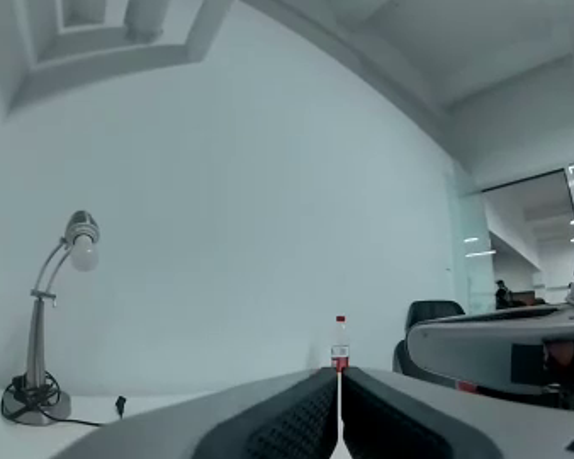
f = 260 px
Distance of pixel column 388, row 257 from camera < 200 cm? Yes.
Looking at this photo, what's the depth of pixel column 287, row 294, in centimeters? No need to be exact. 90 cm.
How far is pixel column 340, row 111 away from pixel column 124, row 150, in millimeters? 1023 mm.
